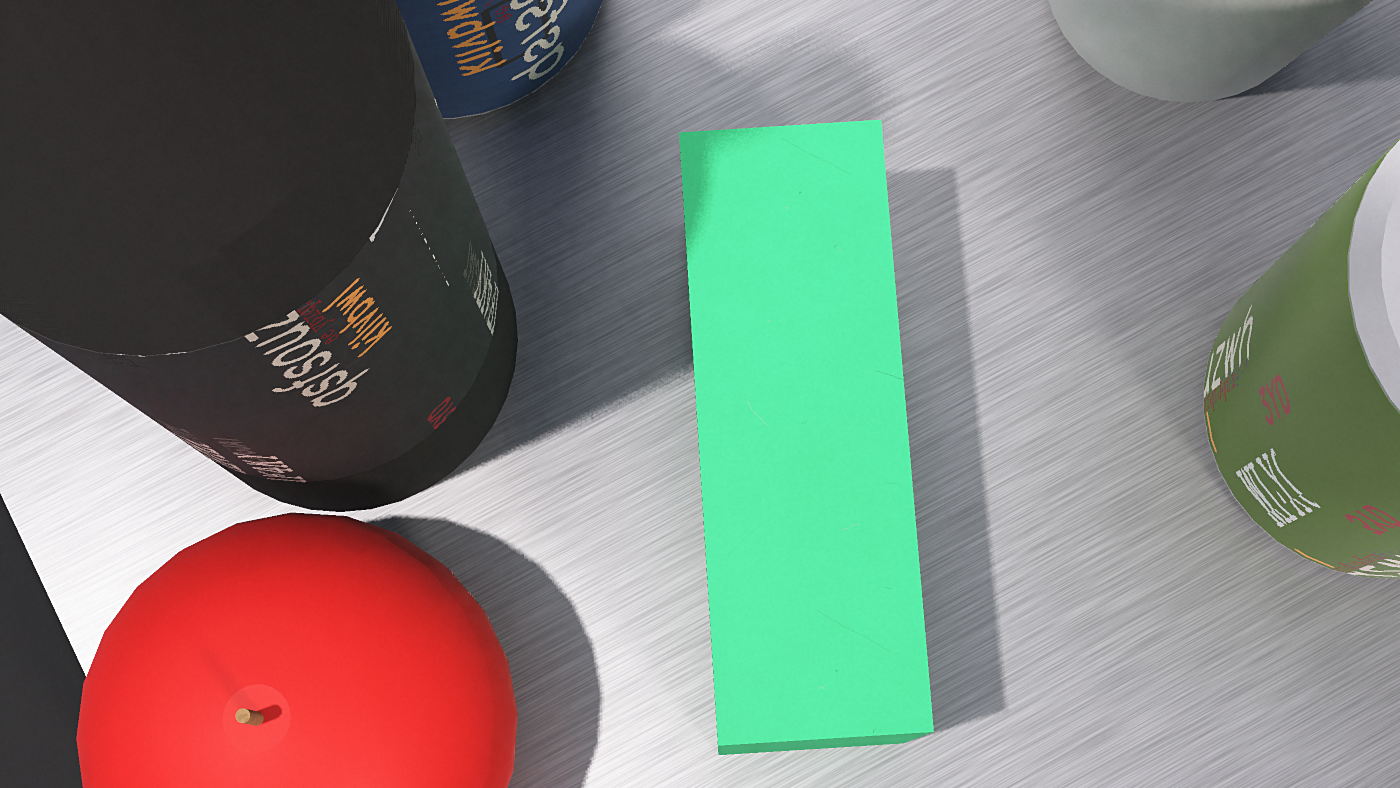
Tell me how far into the scene the block located at (803, 440) sits, measured from the camera.
=> I'd say 371 millimetres.
From the camera's point of view, is the spot at (458, 719) or the spot at (24, 82) farther away?
=> The spot at (458, 719) is the more distant one.
Does the gap between the lens and the spot at (190, 658) exceed 770 millimetres? True or false?
=> False
what is distance of the spot at (313, 680) to the camera
=> Roughly 348 millimetres.
In this picture, how far from the camera is the spot at (511, 369)?
=> 432 millimetres.
Is it the case that the spot at (324, 566) lies farther from the camera than the spot at (484, 527)? True or false?
=> False
